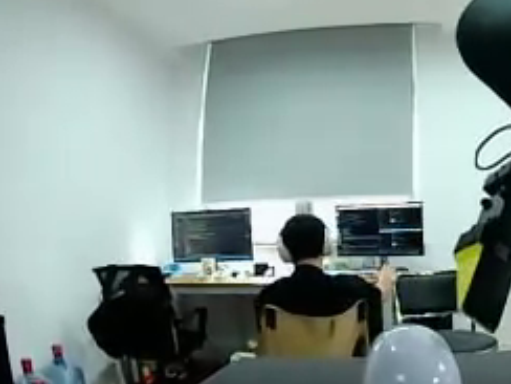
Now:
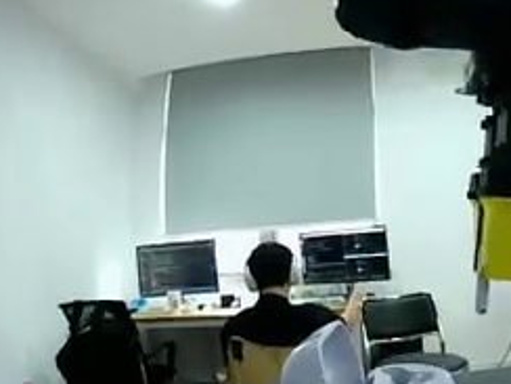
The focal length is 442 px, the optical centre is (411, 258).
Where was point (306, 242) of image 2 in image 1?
[342, 214]
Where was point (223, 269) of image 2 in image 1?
[257, 238]
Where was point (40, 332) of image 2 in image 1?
[73, 295]
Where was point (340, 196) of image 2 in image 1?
[377, 169]
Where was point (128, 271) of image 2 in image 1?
[162, 237]
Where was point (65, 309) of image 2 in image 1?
[99, 273]
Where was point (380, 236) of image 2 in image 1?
[415, 211]
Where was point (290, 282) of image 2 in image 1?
[323, 253]
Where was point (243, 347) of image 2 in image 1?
[277, 315]
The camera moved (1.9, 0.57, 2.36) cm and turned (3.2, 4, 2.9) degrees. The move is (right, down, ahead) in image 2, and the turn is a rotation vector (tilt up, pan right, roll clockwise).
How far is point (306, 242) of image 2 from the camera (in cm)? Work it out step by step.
In image 1: (342, 214)
Lens distortion: small
Corrected for the turn = (342, 214) rotated by (-3.2, -4, -2.9) degrees = (309, 243)
Shift in x = 309 − 306 = 3 px, too small to triangulate
Depth by eye ≈ 273.9 cm
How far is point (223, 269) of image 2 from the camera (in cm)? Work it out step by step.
In image 1: (257, 238)
Lens distortion: too large to triangulate
Depth by eye ≈ 283.7 cm
